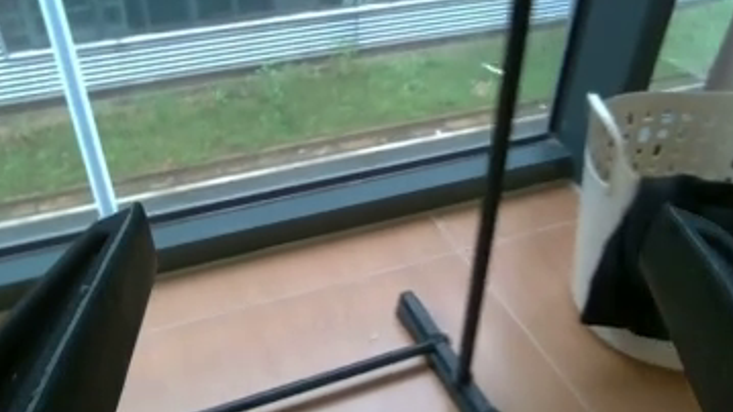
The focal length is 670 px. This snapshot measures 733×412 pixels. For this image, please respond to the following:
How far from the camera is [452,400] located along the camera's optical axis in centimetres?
91.2

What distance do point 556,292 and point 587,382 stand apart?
0.187 meters

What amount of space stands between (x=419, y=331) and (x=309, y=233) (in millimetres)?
318

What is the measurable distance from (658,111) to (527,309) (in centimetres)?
36.5

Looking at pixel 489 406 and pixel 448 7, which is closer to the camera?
pixel 489 406

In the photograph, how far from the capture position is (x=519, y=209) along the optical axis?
4.214 ft

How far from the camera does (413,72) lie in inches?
49.85

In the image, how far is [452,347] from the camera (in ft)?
3.291

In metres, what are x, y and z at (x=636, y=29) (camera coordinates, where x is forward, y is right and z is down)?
(1.136, 0.444, -0.292)

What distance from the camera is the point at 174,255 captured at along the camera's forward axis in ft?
3.712

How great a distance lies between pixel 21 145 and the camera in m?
1.040

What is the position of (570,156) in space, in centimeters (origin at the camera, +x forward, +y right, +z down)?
(139.5, 41.7, -10.3)

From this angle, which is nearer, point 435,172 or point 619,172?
point 619,172

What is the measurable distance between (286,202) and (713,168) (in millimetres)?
728

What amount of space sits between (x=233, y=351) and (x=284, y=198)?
14.68 inches

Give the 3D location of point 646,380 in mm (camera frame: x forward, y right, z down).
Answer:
(952, 401, 251)

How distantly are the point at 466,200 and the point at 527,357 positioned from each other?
40.5 centimetres

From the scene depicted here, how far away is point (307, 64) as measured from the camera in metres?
1.168

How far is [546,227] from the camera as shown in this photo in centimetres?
124.0

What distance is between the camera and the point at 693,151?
3.569 feet
